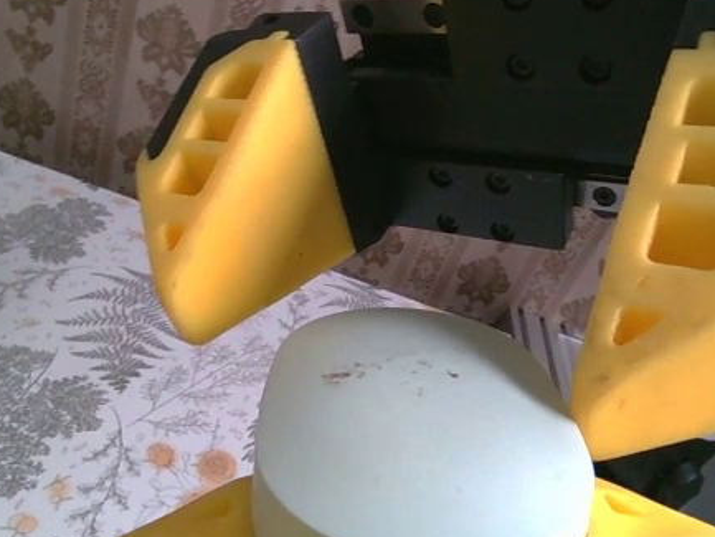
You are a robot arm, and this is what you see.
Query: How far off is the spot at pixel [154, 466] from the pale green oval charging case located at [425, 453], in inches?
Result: 16.8 inches
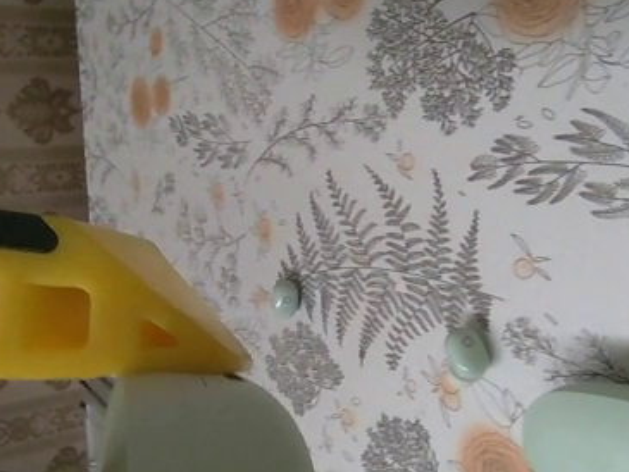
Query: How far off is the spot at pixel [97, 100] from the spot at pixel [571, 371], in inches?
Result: 19.5 inches
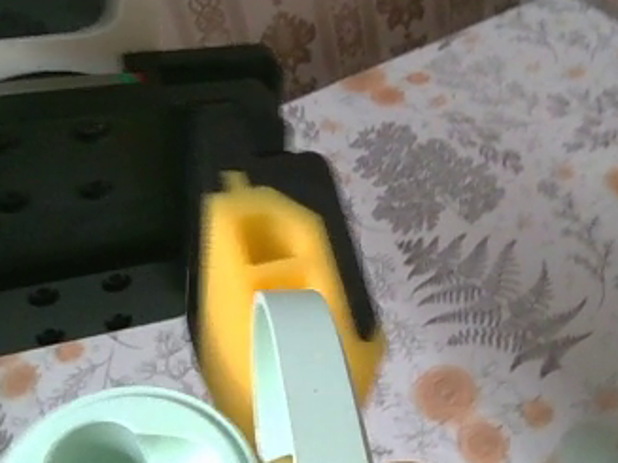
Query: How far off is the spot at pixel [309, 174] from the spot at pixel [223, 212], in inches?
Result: 0.7 inches
